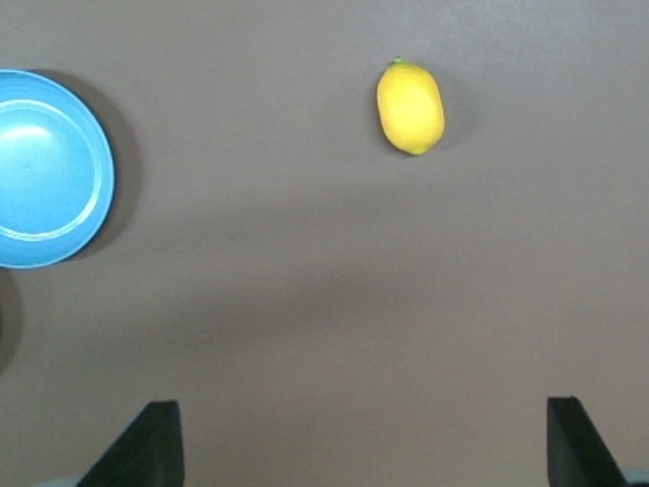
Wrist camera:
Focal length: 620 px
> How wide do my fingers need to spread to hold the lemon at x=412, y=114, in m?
It's about 0.059 m across.
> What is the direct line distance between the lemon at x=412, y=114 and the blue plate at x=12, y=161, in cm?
It's about 41.6 cm.
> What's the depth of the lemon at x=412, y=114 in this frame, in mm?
Estimated at 572 mm.
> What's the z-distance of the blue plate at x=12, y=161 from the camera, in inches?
About 24.9 in.
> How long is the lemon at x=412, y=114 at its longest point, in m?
Estimated 0.093 m.
